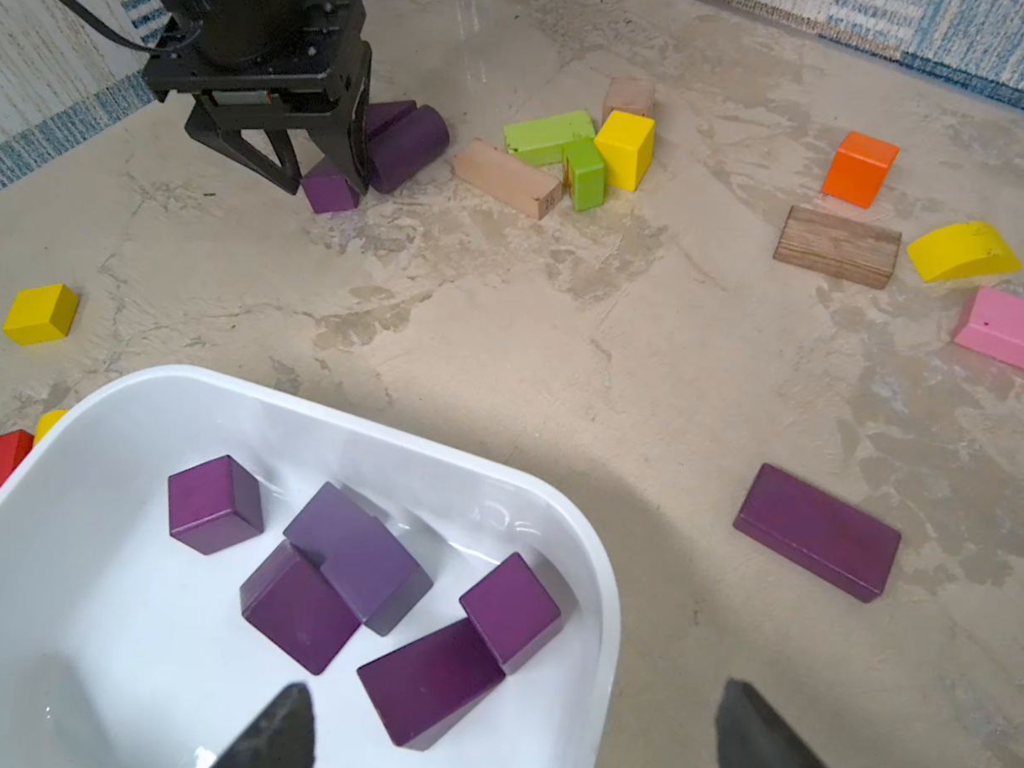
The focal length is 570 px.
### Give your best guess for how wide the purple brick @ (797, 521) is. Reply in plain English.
Edge to edge, the purple brick @ (797, 521) spans 3.2 cm.

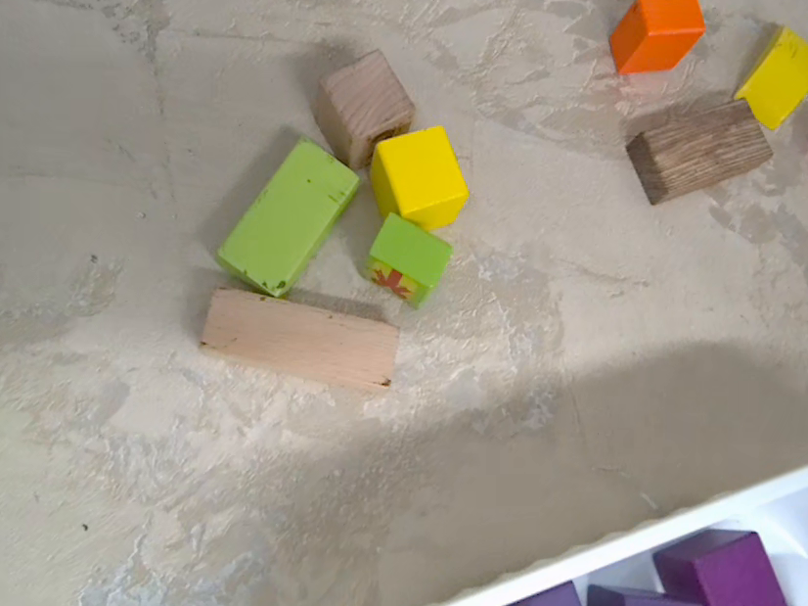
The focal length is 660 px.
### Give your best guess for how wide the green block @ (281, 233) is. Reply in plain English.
Edge to edge, the green block @ (281, 233) spans 3.1 cm.

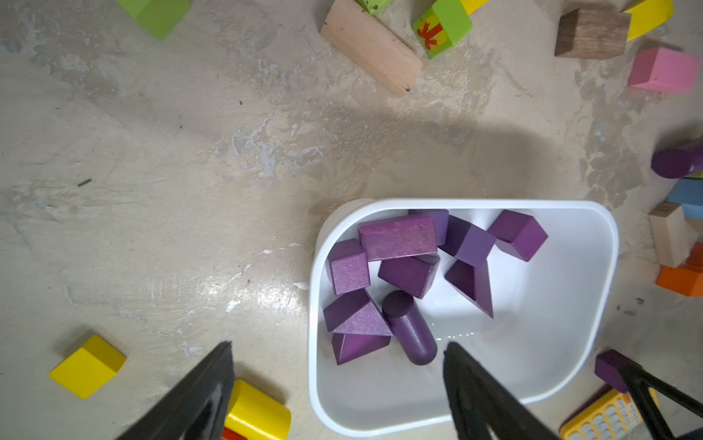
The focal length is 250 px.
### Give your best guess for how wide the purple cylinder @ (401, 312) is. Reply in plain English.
Edge to edge, the purple cylinder @ (401, 312) spans 2.8 cm.

